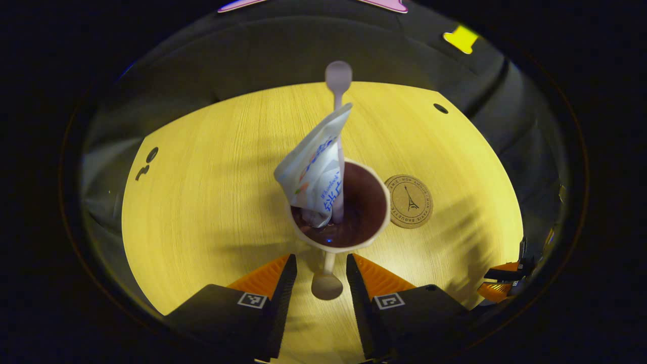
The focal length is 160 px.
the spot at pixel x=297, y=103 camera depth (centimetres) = 31.3
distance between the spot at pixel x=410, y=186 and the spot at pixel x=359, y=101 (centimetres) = 25.5
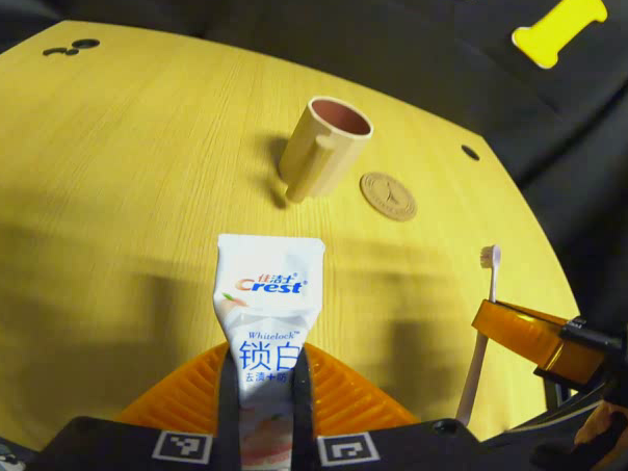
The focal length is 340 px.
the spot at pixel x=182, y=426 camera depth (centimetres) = 8.0
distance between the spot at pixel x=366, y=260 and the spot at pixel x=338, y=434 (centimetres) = 27.6
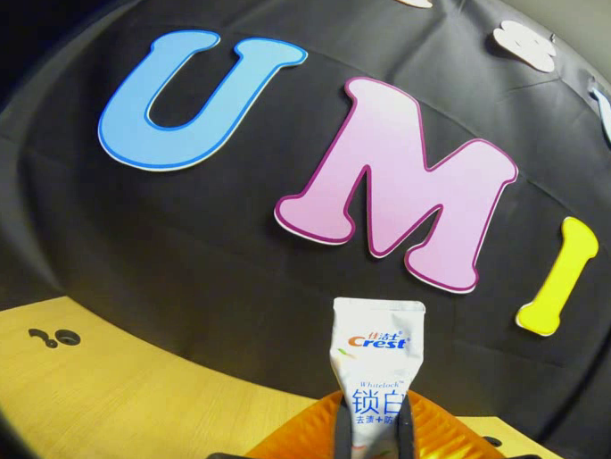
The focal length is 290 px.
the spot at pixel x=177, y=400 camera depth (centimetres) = 32.4
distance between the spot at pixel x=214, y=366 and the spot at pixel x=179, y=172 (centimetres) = 38.3
